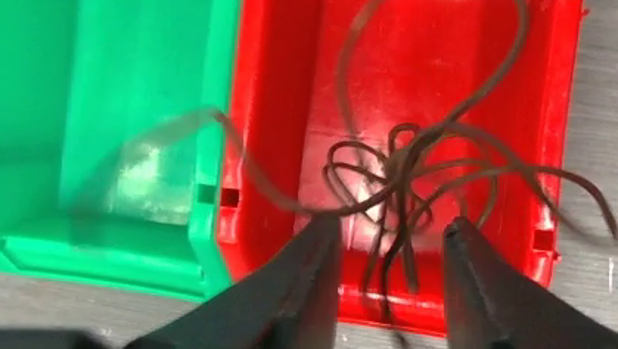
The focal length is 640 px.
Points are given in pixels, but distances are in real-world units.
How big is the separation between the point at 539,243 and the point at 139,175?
0.20 meters

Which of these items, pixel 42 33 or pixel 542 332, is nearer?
pixel 542 332

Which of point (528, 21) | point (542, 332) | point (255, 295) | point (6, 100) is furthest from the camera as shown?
point (6, 100)

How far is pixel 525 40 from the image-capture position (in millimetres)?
275

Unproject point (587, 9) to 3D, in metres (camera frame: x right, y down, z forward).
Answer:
(0.128, -0.076, 0.276)

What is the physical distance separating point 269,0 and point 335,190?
0.10 metres

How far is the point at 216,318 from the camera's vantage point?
0.293ft

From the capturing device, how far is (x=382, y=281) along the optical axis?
0.27 meters

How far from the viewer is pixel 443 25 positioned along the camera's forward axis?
28.9 cm

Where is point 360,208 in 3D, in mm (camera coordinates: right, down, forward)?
(25, 16, 300)

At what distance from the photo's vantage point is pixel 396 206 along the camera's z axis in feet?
0.98

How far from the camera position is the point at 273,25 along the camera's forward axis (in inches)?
9.45

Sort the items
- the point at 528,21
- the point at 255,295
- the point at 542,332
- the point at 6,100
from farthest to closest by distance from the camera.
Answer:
the point at 6,100 > the point at 528,21 > the point at 255,295 > the point at 542,332

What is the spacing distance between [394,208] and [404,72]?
0.210 ft

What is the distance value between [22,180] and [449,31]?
20.7cm

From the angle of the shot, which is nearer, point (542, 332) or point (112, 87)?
point (542, 332)

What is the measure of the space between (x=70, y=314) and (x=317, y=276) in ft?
0.90

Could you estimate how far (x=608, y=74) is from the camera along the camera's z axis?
27.6cm

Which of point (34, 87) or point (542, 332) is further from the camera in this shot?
point (34, 87)

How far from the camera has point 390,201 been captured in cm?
29.9

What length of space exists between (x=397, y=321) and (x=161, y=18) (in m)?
0.18

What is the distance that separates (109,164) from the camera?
33.3cm

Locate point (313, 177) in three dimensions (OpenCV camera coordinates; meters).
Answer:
(0.003, 0.001, 0.308)
